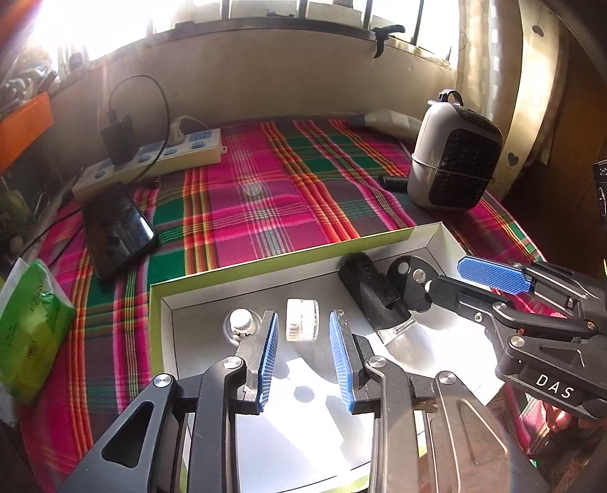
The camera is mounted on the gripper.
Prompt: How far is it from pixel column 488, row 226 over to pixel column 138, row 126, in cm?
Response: 61.6 centimeters

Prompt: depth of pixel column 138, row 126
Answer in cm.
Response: 30.8 centimeters

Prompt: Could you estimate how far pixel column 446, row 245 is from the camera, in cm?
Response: 18.6 centimeters

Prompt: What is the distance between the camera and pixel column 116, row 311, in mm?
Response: 147 millimeters

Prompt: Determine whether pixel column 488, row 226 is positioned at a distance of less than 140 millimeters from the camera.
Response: no

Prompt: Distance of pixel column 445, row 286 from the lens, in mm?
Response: 120 millimeters

